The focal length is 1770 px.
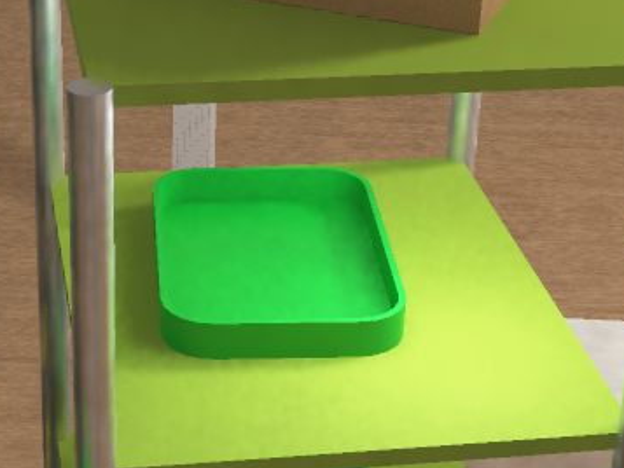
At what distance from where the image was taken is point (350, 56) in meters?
0.858

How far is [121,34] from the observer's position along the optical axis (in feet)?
2.865

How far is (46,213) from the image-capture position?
1221 millimetres

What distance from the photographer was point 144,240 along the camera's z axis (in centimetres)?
114.1

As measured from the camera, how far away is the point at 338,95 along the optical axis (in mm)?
839

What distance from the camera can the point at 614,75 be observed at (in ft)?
2.834

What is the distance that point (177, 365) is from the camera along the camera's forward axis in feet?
3.300

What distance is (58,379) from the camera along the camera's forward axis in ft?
4.213

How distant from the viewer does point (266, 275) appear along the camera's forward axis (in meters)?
1.100
